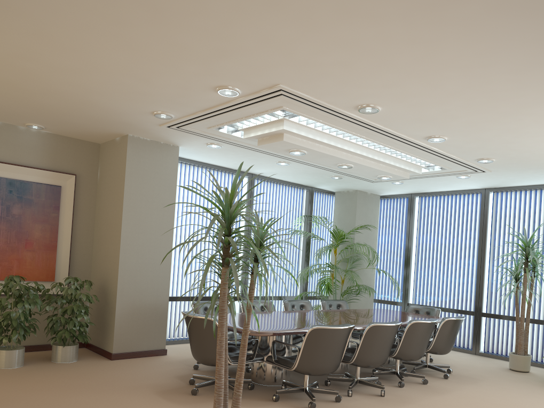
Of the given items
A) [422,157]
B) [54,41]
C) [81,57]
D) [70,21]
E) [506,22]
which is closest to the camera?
[506,22]

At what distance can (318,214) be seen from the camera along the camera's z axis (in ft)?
33.3

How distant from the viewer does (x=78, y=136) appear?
22.4 feet

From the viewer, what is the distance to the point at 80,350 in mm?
6610

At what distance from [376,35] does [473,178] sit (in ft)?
17.2

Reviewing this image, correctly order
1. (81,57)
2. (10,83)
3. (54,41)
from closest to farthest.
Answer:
(54,41), (81,57), (10,83)

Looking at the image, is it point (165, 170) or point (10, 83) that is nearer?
point (10, 83)

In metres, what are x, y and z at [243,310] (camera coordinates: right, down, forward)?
(-0.42, 1.53, 6.70)

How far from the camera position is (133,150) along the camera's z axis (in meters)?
6.51

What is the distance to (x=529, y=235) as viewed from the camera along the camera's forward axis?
8.15 m

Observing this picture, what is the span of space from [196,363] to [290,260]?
391 centimetres

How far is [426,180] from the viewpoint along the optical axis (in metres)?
8.28

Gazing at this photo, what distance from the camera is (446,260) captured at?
9151 mm

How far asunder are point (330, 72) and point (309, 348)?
2.58 meters

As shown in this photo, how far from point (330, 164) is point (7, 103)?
13.2 ft

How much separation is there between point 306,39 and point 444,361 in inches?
239

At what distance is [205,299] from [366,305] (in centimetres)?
373

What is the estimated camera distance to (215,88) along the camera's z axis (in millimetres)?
4540

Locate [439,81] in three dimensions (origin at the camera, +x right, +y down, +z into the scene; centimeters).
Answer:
(139, -100, 404)

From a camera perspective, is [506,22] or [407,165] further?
[407,165]

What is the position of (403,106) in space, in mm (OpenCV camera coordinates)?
(1275, -934, 4681)

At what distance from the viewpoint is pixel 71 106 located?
5.41m
